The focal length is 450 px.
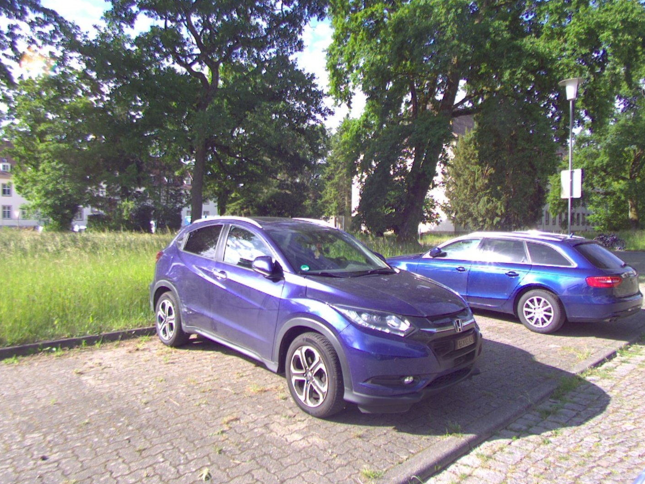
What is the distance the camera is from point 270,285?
4128 millimetres

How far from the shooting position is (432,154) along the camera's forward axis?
21.6 meters

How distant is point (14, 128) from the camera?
143 ft

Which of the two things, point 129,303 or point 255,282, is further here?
point 129,303

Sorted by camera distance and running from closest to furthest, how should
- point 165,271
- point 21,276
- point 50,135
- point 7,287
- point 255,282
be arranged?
point 255,282, point 165,271, point 7,287, point 21,276, point 50,135

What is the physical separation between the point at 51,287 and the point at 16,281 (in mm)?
983

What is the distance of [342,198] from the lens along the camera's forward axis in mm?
73330

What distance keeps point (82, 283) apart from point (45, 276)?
28.0 inches

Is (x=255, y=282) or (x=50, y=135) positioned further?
(x=50, y=135)

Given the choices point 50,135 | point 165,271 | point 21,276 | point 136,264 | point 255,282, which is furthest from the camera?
point 50,135

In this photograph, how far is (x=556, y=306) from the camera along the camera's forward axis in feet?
22.4

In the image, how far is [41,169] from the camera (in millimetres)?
44255

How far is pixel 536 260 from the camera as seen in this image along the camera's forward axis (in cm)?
715

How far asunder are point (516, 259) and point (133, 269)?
6260mm

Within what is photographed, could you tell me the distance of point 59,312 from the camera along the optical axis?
598cm

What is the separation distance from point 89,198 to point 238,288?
4248cm

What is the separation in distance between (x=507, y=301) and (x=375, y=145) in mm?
20424

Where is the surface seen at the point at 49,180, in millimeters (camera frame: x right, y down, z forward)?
(-25403, -5553, 41215)

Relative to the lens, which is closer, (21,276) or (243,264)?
(243,264)

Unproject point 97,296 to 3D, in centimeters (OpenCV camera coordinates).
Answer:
(-329, 76, 654)

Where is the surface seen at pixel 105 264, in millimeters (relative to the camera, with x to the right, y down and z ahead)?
(-3510, 348, 7222)

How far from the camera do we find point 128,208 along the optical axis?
3992 centimetres

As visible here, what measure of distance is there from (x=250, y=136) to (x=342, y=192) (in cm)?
4240
